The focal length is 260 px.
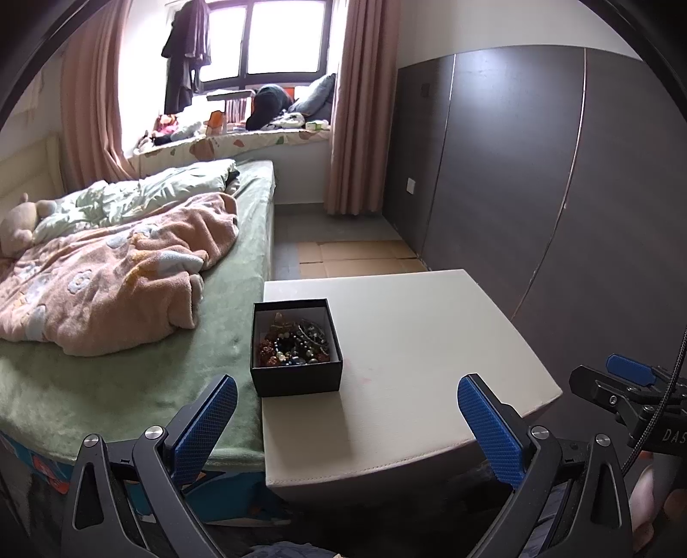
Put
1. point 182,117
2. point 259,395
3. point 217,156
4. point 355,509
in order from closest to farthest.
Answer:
point 259,395 < point 355,509 < point 217,156 < point 182,117

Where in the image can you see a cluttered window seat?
(241, 128)

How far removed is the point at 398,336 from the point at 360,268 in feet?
3.257

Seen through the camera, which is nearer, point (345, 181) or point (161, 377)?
point (161, 377)

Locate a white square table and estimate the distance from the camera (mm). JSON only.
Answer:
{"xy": [411, 343], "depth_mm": 390}

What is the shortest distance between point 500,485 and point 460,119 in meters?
1.397

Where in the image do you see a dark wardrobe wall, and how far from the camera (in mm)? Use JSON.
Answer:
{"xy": [536, 171], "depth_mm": 602}

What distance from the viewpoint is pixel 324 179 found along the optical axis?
176.5cm

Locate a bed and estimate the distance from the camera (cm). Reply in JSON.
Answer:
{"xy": [142, 368], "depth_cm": 29.6}

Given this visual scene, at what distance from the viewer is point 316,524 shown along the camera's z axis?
0.466 m

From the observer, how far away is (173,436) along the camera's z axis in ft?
0.206

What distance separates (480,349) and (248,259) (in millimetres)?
494

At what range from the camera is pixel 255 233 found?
2.185ft

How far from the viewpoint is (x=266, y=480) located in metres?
0.217

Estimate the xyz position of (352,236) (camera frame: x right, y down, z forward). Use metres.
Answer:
(0.043, -0.398, 1.669)

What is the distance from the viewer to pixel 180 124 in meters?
1.723

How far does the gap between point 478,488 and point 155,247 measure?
3.285 feet

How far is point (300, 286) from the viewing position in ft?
1.578

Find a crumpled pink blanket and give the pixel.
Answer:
(107, 274)

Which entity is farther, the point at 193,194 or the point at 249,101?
the point at 249,101

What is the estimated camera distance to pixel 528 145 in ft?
1.965

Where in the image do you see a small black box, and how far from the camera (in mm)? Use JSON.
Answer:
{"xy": [296, 378], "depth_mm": 283}

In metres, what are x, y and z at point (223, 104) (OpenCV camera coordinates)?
(-0.888, -1.405, 1.379)
